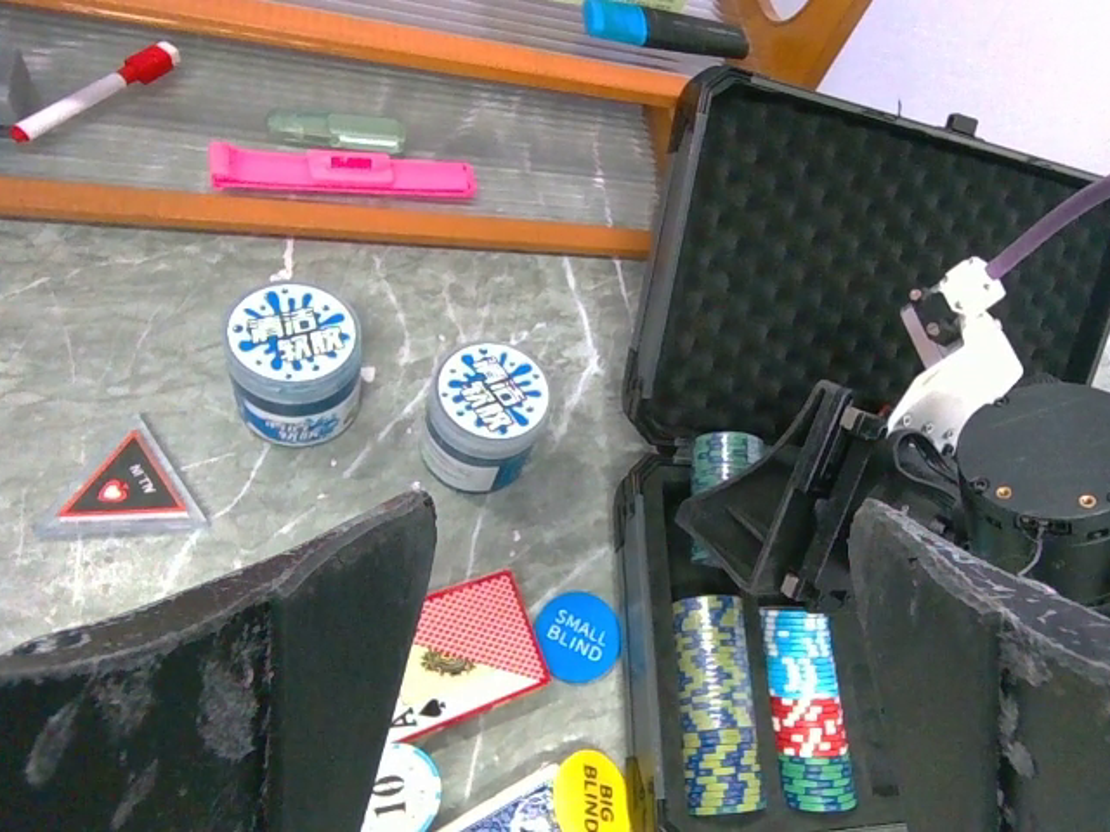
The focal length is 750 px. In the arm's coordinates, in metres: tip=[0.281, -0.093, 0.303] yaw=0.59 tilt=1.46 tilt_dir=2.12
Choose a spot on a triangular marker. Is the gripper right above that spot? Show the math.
Triangular marker: at (132, 498)
Going straight down, the gripper lands at: (450, 737)
Gap right in the picture: about -0.173 m
Gap up in the picture: about 0.097 m
Picture right, in the arm's axes = (cos(yaw), sin(yaw)) = (cos(0.59), sin(0.59)) = (0.831, 0.556)
Picture up, in the arm's axes = (-sin(yaw), cos(yaw)) = (-0.556, 0.831)
Move = gap right * picture right + gap up * picture up = -0.173 * (0.831, 0.556) + 0.097 * (-0.556, 0.831) = (-0.198, -0.016) m
Target = tip + move = (0.281, -0.093) + (-0.198, -0.016) = (0.083, -0.109) m
Distance to move = sqrt((-0.198)^2 + (-0.016)^2) = 0.199 m
Lined up (within 0.02 m)? 0.199 >= 0.02, so no
